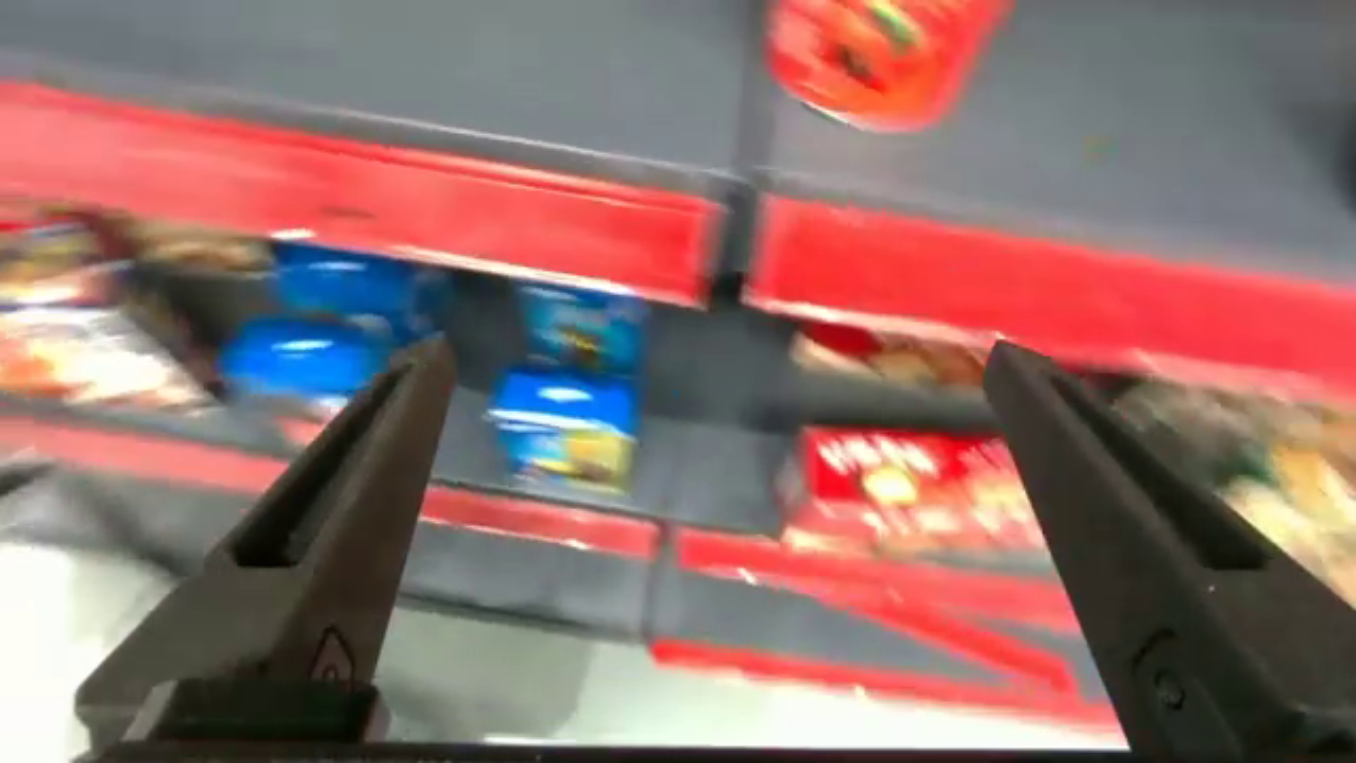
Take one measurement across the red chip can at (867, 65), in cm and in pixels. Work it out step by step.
Real size ≈ 7.4 cm
Edges: (772, 65), (971, 65)
Size in the image = 971 − 772 = 199 px
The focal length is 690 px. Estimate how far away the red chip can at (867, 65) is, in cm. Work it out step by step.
Distance from the camera = focal length × real size ÷ size in the image = 690 × 7.4 ÷ 199 = 25.7 cm
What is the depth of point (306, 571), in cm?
7.5
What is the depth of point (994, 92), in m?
0.277
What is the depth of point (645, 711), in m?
1.032
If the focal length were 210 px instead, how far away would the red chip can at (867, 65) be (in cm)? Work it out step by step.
Distance from the camera = focal length × real size ÷ size in the image = 210 × 7.4 ÷ 199 = 7.8 cm
